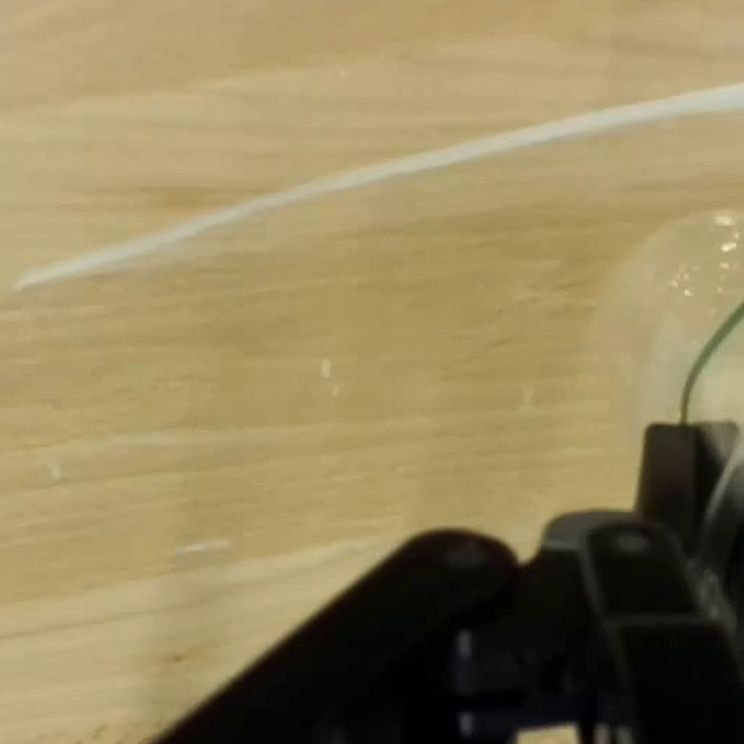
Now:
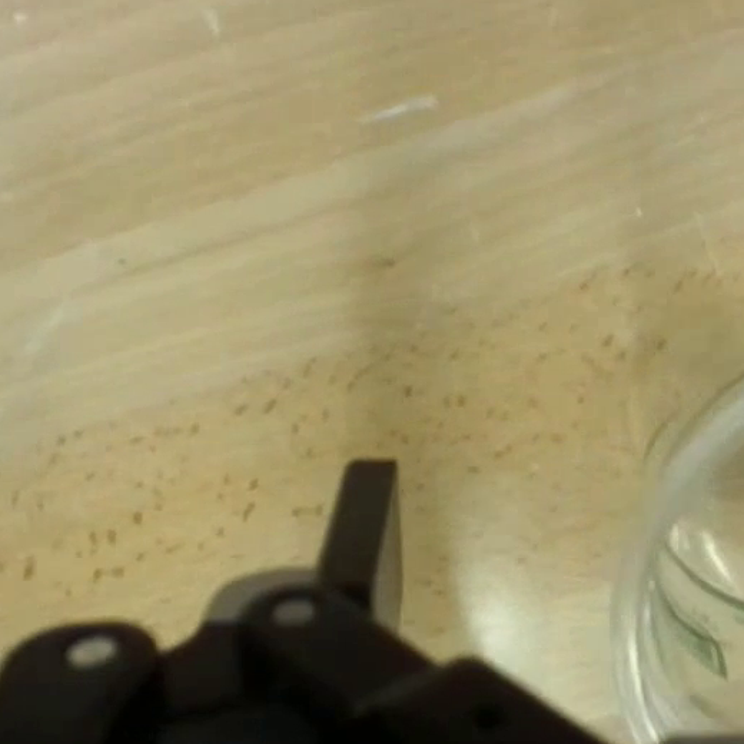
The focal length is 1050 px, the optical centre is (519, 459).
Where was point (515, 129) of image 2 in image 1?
[292, 571]
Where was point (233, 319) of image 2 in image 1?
[38, 690]
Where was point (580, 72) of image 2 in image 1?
[348, 535]
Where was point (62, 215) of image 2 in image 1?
out of view
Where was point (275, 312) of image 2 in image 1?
[75, 688]
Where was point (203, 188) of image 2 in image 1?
[28, 587]
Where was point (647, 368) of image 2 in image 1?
out of view
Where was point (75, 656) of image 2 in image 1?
on the gripper
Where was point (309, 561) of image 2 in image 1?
out of view
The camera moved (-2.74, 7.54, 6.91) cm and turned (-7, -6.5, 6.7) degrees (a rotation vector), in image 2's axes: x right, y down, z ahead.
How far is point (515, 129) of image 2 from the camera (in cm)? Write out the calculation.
Same point in image 1: (292, 571)
Lens distortion: small
With the camera's turn undone = (292, 571) rotated by (7, 6.5, -6.7) degrees = (422, 460)
Shift in y = 460 - 129 = 331 px
Pixels from centre = 460 - 459 = 1 px
Depth = (focal length * move down - pixels from centre * move ahead) / shift = (1050 * 7.54 - 1 * 6.91) / 331 = (7917 - 6.91) / 331 = 7910.09 / 331 = 23.9 cm
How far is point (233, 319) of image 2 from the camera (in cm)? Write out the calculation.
Same point in image 1: (38, 690)
Lens distortion: small
With the camera's turn undone = (38, 690) rotated by (7, 6.5, -6.7) degrees = (204, 596)
Shift in y = 596 - 319 = 277 px
Pixels from centre = 596 - 459 = 137 px
Depth = (focal length * move down - pixels from centre * move ahead) / shift = (1050 * 7.54 - 137 * 6.91) / 277 = (7917 - 946.67) / 277 = 6970.33 / 277 = 25.2 cm
